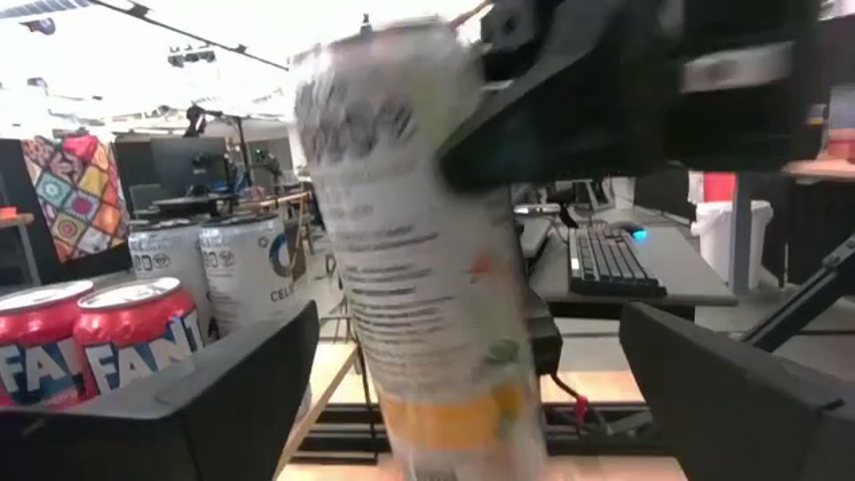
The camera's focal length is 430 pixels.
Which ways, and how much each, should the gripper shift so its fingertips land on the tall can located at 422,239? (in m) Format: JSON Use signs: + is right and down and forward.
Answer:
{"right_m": -0.013, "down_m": -0.015, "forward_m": 0.018}
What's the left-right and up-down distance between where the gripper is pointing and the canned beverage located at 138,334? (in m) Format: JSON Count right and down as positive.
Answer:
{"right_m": -0.178, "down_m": 0.077}
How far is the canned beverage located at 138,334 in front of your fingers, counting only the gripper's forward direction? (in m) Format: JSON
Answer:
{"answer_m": 0.115}
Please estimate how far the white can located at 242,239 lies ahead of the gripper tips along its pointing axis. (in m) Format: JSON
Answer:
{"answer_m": 0.175}
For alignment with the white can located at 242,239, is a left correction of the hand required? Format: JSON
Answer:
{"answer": true}
